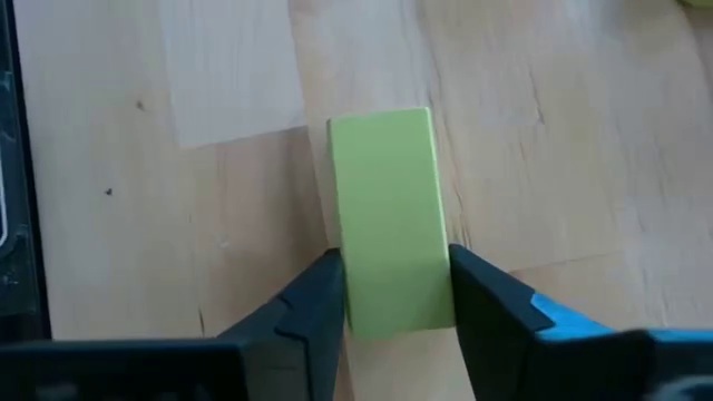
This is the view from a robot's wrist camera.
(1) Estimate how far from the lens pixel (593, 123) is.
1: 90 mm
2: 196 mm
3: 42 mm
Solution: 1
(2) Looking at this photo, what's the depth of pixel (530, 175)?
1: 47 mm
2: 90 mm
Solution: 2
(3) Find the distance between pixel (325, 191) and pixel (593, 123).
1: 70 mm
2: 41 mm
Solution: 1
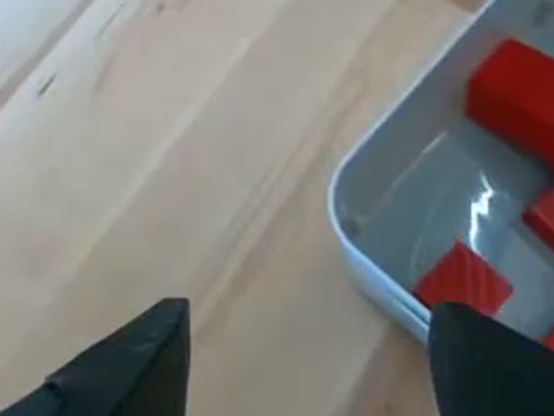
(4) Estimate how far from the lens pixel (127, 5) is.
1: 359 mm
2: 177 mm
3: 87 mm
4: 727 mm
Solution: 1
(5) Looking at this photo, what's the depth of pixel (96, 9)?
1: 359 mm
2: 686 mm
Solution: 1
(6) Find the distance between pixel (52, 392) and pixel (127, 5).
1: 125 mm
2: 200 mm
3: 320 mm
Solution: 3
